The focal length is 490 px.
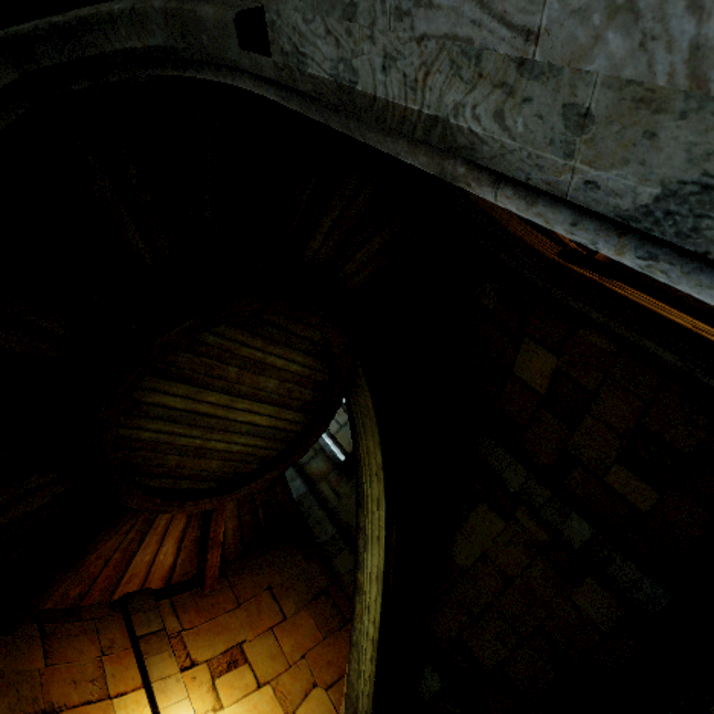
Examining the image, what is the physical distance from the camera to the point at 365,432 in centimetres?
741

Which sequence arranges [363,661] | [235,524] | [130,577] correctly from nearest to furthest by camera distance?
1. [363,661]
2. [130,577]
3. [235,524]

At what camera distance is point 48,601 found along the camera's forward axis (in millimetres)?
7010

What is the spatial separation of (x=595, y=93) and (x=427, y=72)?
43 centimetres

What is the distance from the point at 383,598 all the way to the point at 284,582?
3.15m

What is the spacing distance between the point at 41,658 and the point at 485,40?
28.4ft

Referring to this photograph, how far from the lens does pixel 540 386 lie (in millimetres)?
7873

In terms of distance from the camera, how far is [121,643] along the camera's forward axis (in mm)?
7465

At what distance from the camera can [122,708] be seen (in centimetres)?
677

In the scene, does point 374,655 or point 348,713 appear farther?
point 374,655

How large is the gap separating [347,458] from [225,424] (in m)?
4.19

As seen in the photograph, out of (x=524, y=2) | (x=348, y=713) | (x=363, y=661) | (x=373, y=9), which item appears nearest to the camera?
(x=524, y=2)

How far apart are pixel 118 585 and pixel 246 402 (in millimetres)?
4065

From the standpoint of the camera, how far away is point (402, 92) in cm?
125

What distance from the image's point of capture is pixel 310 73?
154 cm

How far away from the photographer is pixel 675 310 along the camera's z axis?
218 inches

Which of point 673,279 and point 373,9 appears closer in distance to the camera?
point 673,279

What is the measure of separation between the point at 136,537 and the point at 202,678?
2.47 metres

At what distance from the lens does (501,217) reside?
21.1 feet

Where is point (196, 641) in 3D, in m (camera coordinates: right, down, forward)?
(-2.72, 4.73, 8.08)

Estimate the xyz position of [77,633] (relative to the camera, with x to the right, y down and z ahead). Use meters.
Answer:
(-4.25, 4.17, 7.15)

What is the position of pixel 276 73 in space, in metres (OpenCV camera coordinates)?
(-0.30, -1.02, 1.71)

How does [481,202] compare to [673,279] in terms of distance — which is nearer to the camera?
[673,279]
